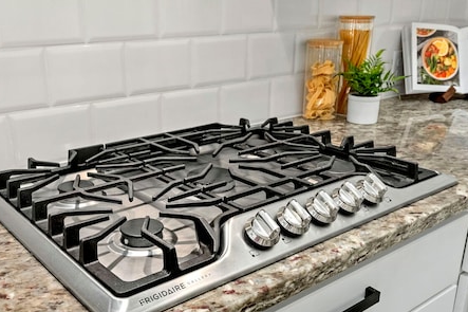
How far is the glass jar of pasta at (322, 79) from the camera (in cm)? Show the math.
Edge pixels: (324, 38), (320, 119)
Actual size ≈ 24.3 cm
Size in the image = √((324 - 320)² + (119 - 38)²) = 81 px
Focal length ≈ 520 px
Distance = focal length × actual size / size in the image = 520 × 24.3 / 81 = 156.0 cm
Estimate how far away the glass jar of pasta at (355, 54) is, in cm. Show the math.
Edge pixels: (347, 15), (345, 113)
Actual size ≈ 29.9 cm
Size in the image = √((347 - 345)² + (113 - 15)²) = 98 px
Distance = focal length × actual size / size in the image = 520 × 29.9 / 98 = 158.7 cm
